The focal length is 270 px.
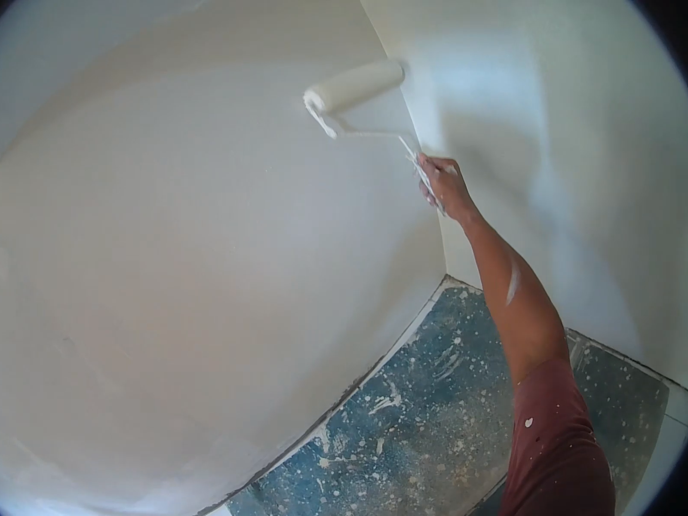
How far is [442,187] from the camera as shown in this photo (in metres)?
0.415

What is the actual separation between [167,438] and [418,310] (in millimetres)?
819

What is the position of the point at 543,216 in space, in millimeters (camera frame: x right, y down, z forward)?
(497, -105, 511)

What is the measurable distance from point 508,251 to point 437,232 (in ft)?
1.455

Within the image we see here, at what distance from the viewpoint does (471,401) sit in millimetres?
571

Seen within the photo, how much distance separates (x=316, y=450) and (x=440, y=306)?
0.605 meters

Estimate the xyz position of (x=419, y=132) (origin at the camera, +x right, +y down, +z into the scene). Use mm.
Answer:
(194, -316, 597)

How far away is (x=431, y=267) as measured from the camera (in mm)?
821

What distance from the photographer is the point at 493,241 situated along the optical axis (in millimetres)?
354

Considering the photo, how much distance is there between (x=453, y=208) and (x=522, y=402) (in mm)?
322

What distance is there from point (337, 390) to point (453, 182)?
2.028 ft

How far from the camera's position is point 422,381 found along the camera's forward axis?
684mm

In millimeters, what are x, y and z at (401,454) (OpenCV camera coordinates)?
(165, 514, 546)

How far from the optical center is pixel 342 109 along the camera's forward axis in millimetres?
420

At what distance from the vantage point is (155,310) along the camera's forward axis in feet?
1.141

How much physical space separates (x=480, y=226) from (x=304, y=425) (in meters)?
0.679

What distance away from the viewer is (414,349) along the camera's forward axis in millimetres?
769

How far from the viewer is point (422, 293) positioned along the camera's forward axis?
0.844m
